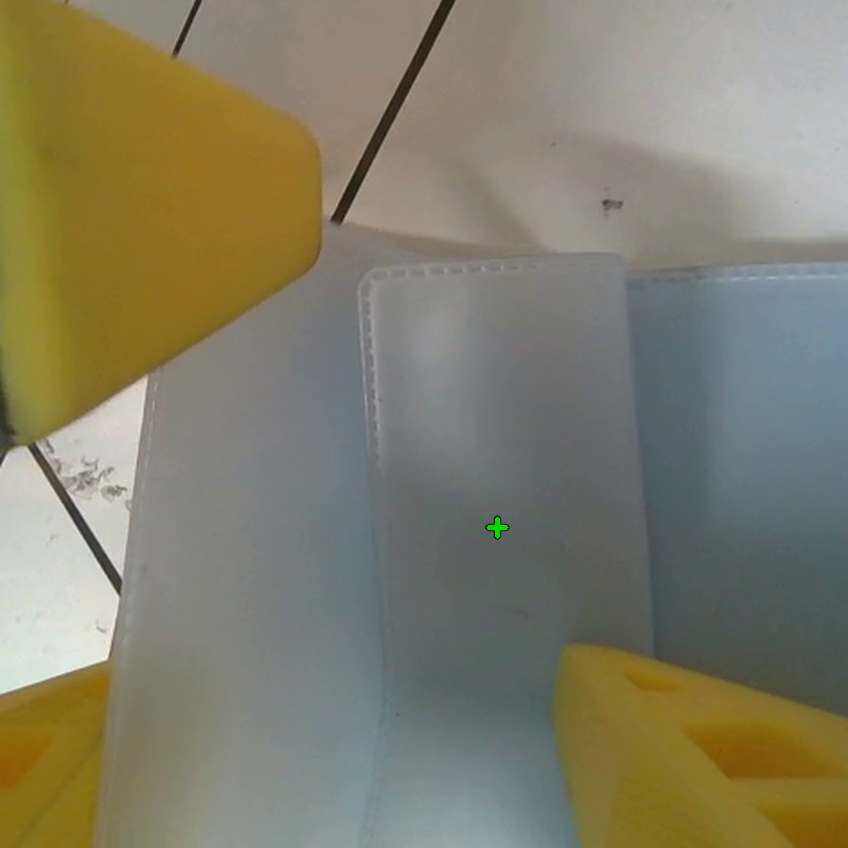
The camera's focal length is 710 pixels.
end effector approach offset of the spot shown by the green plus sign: 0.7 in
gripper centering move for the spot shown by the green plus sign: right: 0.7 in and up: 0.5 in
